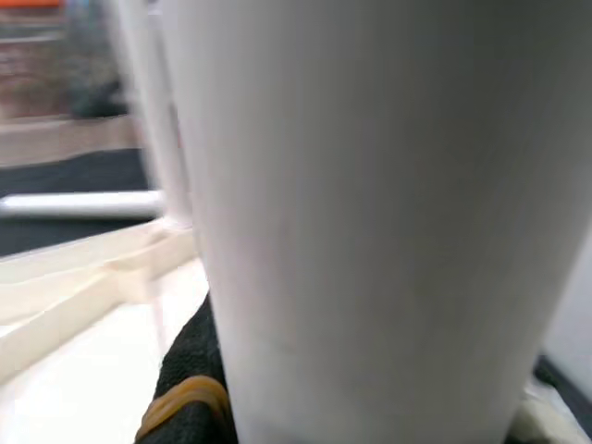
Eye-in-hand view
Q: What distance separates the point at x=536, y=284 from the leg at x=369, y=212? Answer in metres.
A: 0.027 metres
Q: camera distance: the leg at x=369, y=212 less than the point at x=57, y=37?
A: yes
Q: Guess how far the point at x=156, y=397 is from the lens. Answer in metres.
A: 0.064 metres
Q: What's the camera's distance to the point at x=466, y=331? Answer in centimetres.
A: 5.1 centimetres
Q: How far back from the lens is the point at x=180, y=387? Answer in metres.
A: 0.064 metres
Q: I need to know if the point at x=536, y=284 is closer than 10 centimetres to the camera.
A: yes
